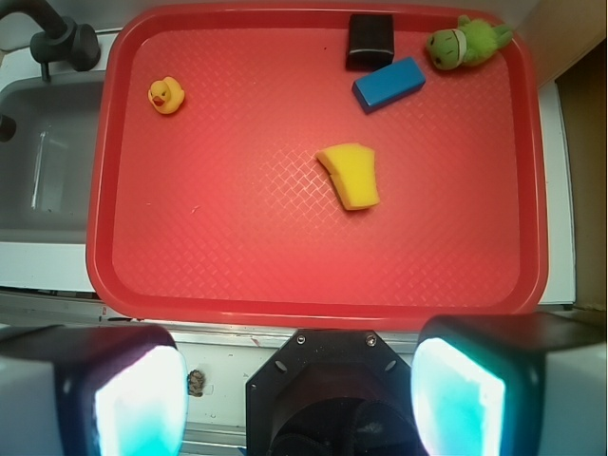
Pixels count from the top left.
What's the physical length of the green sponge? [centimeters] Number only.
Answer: 6.3
